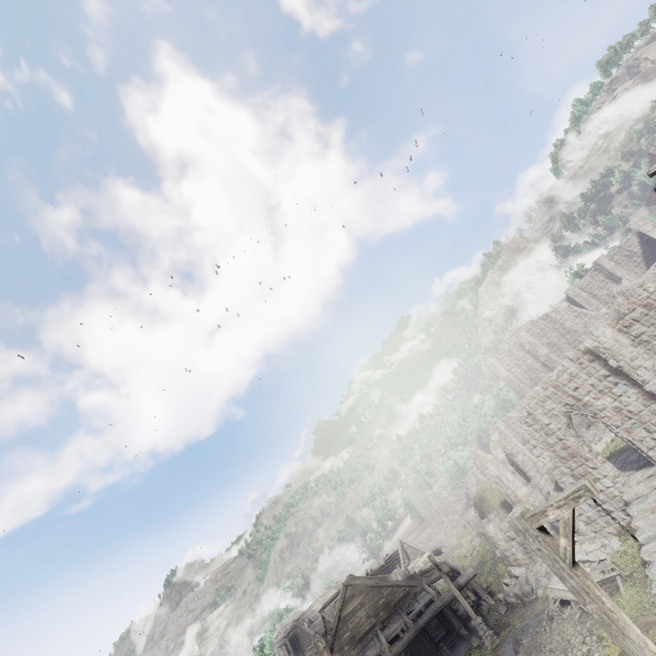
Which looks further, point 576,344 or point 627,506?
point 576,344

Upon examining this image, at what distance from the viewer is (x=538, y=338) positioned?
36312 mm

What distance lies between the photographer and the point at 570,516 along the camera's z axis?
489 centimetres

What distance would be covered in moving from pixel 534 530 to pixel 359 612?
23.4m

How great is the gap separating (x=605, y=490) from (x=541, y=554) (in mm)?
17220

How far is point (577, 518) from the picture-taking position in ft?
60.5

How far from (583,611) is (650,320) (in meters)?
13.3

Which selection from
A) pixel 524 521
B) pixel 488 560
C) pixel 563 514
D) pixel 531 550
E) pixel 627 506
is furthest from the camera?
pixel 488 560

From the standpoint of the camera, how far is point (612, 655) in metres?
11.4

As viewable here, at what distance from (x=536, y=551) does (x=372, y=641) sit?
22657 mm

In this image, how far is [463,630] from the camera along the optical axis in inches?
771

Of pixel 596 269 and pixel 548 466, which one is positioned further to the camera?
pixel 596 269

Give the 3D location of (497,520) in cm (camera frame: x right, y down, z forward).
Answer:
(1164, 1318, 2250)

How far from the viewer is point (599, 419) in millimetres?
17078

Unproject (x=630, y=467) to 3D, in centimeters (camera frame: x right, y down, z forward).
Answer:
(1684, 778, 1823)

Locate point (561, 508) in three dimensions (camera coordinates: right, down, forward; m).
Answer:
(3.53, 2.74, 4.96)

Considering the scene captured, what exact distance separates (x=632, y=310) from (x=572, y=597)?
44.7 ft

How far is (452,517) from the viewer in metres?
68.6

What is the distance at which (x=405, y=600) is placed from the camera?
22.5 metres

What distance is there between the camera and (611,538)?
1711cm

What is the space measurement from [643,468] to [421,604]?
595 inches

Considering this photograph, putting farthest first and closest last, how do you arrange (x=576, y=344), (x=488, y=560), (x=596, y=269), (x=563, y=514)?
(x=596, y=269)
(x=576, y=344)
(x=488, y=560)
(x=563, y=514)

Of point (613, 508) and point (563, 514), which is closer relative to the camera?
point (563, 514)
